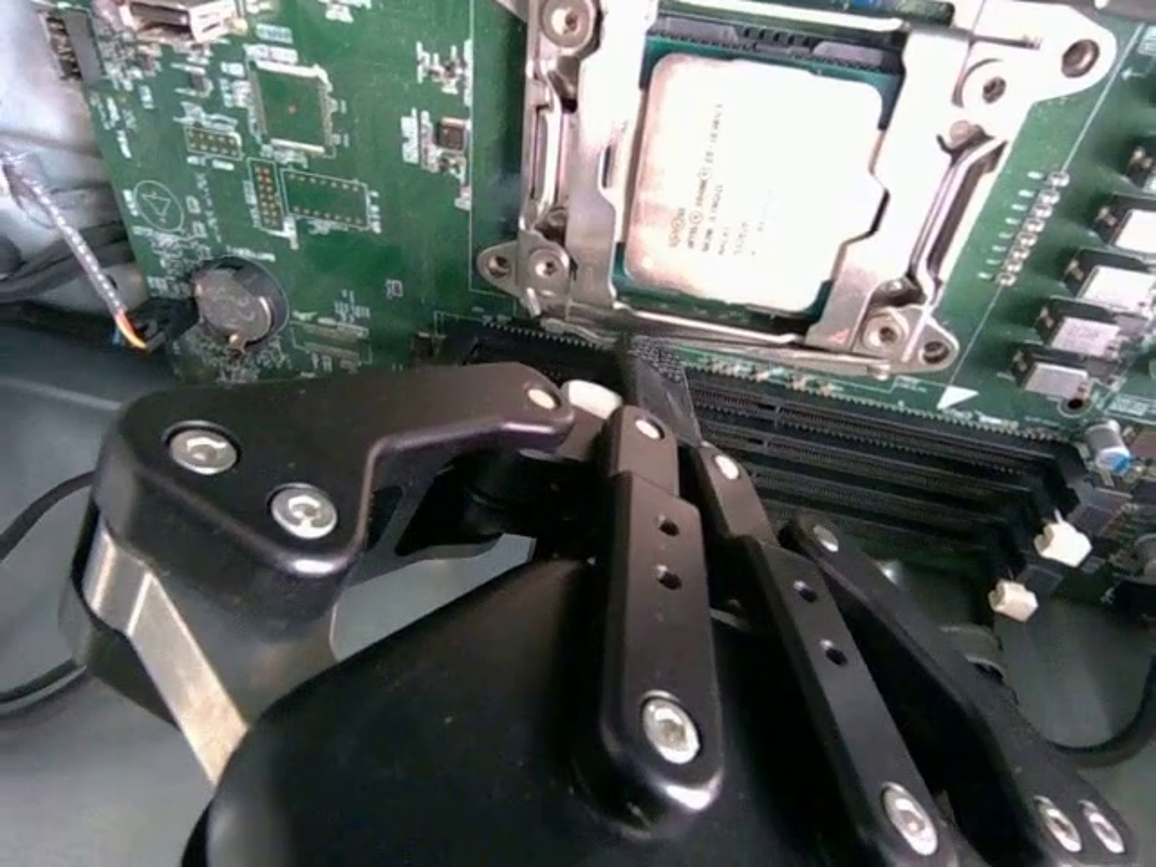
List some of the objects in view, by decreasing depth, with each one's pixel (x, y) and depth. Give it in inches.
- black cable: [55, 266], 8.0 in
- green motherboard: [365, 154], 5.8 in
- metal CPU socket bracket: [970, 83], 4.4 in

